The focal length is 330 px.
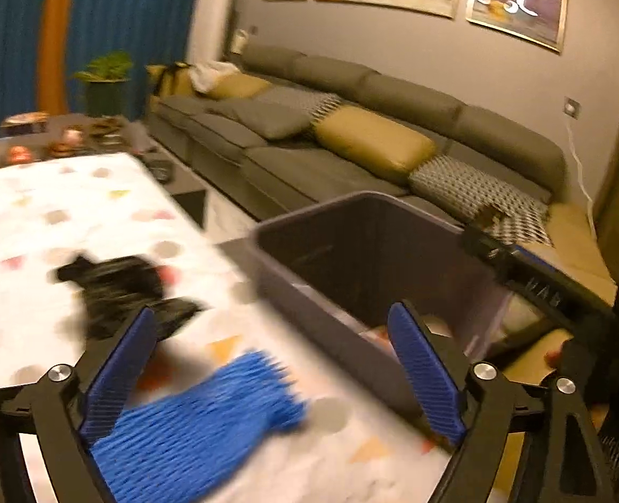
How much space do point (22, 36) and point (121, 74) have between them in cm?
194.4

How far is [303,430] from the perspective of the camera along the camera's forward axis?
19.6 centimetres

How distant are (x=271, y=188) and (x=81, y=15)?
2.51 m

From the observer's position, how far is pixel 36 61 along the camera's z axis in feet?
5.42

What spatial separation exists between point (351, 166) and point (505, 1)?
4.616 feet

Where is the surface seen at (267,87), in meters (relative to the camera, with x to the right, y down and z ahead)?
(-0.284, -1.189, 2.135)

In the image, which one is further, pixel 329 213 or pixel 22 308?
pixel 329 213

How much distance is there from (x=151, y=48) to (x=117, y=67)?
200.5 cm

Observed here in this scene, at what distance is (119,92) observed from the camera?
0.97 meters

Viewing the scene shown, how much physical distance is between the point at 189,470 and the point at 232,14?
3684mm

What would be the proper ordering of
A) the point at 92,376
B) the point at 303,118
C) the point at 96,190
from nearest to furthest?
the point at 92,376 → the point at 96,190 → the point at 303,118

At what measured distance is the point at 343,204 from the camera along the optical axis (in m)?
0.39

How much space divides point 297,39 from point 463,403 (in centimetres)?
282.7

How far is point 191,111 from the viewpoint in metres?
1.88

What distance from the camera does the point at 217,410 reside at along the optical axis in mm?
185

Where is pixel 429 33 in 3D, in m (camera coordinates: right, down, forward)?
(0.789, -1.304, 1.579)

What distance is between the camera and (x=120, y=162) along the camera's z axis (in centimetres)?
45.7

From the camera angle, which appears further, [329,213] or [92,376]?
[329,213]

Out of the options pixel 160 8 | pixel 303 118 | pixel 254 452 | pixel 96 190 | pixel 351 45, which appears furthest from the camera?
pixel 160 8

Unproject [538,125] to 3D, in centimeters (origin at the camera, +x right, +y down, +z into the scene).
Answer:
(127.1, -62.8, 134.0)

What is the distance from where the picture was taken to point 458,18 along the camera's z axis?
1.42 m

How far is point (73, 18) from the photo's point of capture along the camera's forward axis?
5.532 ft
